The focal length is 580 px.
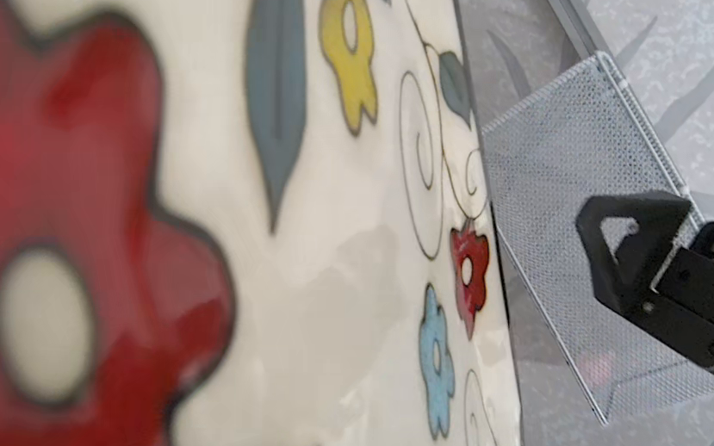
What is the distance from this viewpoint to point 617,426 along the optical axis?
30.37 inches

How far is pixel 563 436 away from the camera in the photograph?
2.648 feet

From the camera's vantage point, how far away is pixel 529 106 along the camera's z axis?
27.83 inches

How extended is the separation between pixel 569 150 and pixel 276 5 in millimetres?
694

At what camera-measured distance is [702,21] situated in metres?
0.644

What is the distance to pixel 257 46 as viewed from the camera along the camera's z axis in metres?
0.069

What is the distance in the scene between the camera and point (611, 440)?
2.554 feet

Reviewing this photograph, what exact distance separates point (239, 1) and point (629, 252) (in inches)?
11.74

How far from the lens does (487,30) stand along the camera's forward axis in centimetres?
73.9

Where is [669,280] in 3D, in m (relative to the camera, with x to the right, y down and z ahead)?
(0.168, 0.029, 0.317)

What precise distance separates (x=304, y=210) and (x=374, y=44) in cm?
4.2

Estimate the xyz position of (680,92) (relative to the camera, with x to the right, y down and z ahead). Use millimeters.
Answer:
(365, -138, 667)

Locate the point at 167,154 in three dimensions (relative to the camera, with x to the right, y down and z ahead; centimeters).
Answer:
(-1.9, -0.6, 5.7)

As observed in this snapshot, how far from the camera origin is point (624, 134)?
2.185 feet

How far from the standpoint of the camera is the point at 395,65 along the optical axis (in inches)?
4.70
